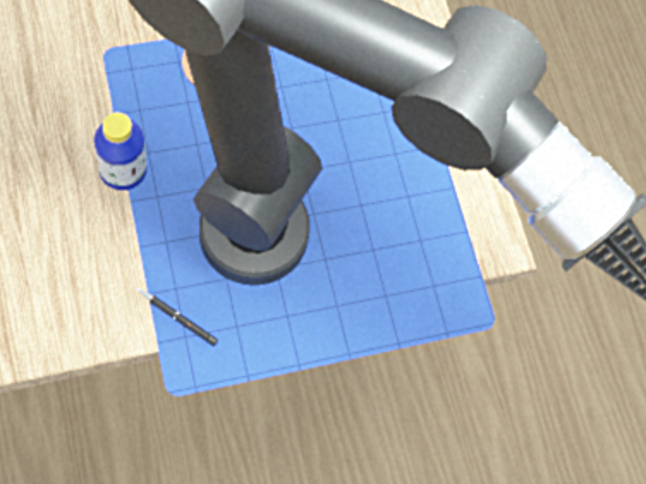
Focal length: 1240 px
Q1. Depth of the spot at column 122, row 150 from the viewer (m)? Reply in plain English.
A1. It's about 1.35m away.

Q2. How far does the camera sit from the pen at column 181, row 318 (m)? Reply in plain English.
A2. 1.37m or so.

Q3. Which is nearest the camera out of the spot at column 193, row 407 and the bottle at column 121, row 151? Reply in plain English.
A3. It's the bottle at column 121, row 151.

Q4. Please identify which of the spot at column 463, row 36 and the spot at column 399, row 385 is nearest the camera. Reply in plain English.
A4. The spot at column 463, row 36 is closer to the camera.

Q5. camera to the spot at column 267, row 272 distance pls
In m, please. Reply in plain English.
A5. Close to 1.37m.

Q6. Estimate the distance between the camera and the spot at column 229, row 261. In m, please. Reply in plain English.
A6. 1.37m, roughly.

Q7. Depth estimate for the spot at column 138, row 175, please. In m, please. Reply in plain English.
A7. Estimated at 1.41m.

